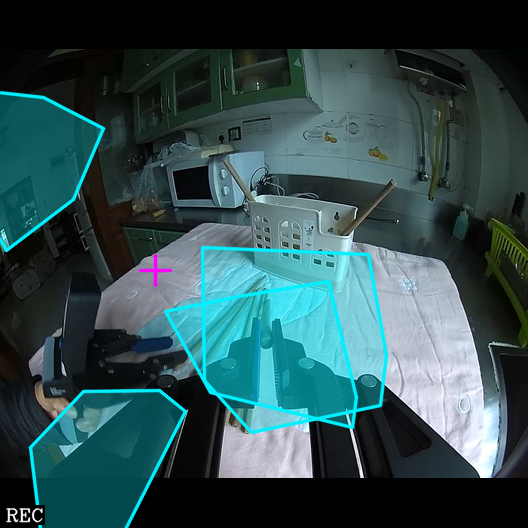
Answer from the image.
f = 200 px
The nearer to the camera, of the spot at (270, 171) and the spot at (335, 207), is the spot at (335, 207).
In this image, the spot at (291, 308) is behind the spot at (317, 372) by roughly 25.4cm.
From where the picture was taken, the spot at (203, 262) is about 46.1cm away.
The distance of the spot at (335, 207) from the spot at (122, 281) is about 50.3cm.
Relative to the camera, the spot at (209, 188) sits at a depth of 83.6cm.
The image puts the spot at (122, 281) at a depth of 41.9cm.
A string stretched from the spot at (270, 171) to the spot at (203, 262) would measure 80.7cm.
